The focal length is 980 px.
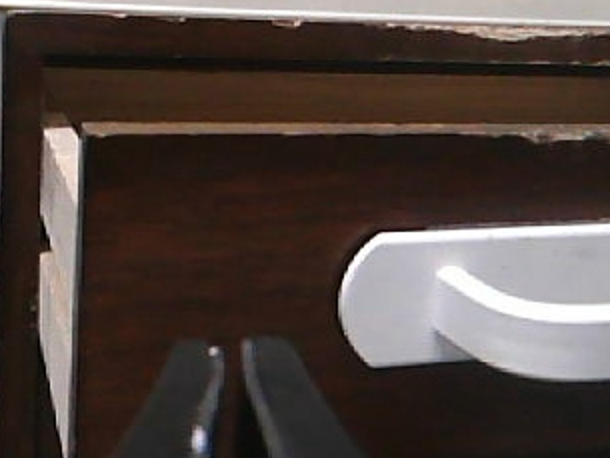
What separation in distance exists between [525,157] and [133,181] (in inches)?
3.49

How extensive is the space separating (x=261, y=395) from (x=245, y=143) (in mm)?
111

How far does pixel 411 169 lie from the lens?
0.712 feet

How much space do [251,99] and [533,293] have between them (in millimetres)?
122

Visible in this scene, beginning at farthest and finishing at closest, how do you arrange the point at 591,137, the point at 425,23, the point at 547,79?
the point at 547,79, the point at 425,23, the point at 591,137

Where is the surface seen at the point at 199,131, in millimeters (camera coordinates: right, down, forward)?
(-22, -20, 202)

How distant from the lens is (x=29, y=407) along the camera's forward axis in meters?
0.30

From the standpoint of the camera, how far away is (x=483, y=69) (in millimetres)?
332

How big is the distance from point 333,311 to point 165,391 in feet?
0.40

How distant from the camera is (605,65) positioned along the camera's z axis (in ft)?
1.12

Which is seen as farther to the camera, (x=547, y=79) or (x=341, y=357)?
(x=547, y=79)

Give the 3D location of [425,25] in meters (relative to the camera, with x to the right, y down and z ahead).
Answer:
(0.039, -0.066, 0.318)

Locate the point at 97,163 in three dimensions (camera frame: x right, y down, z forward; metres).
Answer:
(-0.042, -0.013, 0.195)

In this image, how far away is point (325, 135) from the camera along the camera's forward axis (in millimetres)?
208

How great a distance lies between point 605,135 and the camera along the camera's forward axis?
0.23m

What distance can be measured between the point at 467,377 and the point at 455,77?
0.435 ft

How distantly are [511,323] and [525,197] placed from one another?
0.126ft

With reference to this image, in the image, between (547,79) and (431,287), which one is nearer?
(431,287)

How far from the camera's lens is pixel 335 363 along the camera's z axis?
0.22m

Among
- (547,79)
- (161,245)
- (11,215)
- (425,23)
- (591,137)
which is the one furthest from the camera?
(547,79)

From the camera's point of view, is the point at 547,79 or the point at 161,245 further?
the point at 547,79

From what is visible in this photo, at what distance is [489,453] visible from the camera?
0.24 metres

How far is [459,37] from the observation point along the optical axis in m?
0.32
